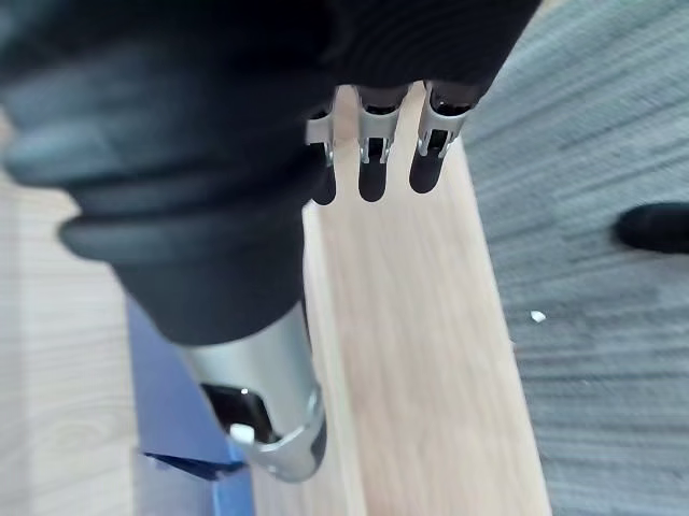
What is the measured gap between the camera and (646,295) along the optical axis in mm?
467

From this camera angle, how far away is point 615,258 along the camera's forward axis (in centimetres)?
49.3

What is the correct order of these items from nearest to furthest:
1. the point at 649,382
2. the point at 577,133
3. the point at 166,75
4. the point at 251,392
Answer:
the point at 166,75, the point at 251,392, the point at 649,382, the point at 577,133

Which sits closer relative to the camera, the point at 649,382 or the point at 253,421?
the point at 253,421

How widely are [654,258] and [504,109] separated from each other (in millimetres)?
350

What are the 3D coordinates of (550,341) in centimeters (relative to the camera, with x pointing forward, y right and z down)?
(55.0, 36.5, 12.0)

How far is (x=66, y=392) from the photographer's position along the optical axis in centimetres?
34.4

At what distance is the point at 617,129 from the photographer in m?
0.493

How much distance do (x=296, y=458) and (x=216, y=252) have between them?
0.056 metres

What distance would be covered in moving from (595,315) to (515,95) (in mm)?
409

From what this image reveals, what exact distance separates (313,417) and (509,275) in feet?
2.013

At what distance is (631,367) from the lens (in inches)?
18.81

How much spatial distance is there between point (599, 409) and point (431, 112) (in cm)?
60.3

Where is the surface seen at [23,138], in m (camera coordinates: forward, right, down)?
(0.040, -0.039, -0.016)

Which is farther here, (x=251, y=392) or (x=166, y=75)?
(x=251, y=392)

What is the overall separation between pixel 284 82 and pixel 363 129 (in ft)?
0.361

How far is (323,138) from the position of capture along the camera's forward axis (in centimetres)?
11.2

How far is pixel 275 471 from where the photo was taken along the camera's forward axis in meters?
0.078

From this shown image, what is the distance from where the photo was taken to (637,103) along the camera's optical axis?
1.562 feet

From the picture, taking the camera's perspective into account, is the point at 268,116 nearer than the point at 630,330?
Yes

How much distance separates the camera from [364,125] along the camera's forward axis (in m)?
0.144

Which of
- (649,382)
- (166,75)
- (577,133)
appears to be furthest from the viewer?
(577,133)

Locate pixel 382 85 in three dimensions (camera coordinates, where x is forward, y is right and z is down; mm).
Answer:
(67, 10, -38)
